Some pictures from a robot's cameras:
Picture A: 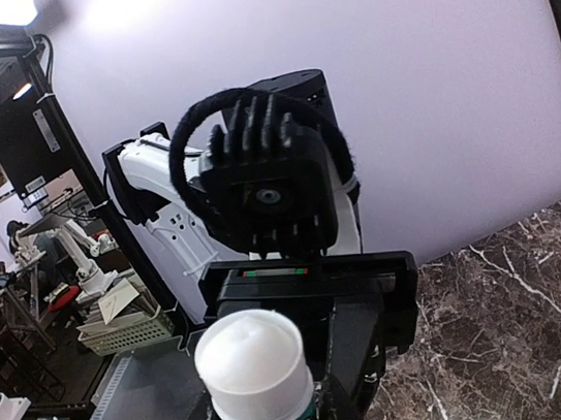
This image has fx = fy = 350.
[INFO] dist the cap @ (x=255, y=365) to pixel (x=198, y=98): 23 inches
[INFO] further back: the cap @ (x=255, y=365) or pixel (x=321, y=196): pixel (x=321, y=196)
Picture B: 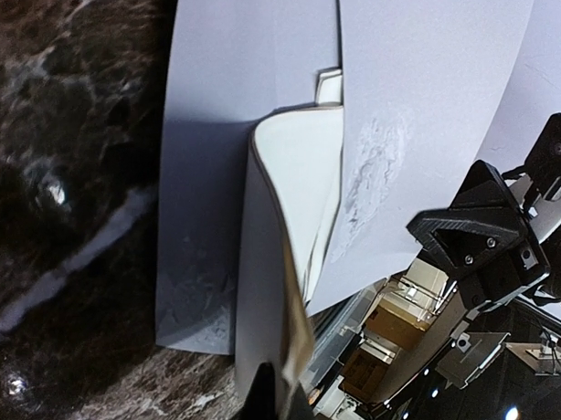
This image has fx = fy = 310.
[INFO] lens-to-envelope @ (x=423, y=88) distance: 4 inches
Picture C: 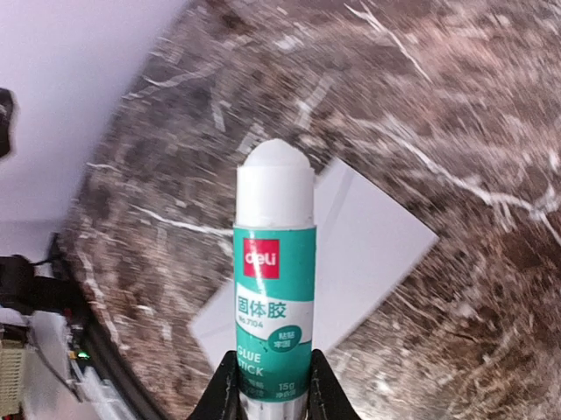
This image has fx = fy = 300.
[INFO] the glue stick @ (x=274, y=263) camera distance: 3 inches
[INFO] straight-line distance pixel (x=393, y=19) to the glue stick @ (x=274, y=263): 13 inches
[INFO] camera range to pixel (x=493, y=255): 7 inches
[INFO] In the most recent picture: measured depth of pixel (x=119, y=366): 13 inches
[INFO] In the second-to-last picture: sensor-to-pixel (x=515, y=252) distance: 7 inches
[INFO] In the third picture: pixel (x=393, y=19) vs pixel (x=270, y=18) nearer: pixel (x=393, y=19)
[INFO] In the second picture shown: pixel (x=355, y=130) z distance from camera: 4 inches
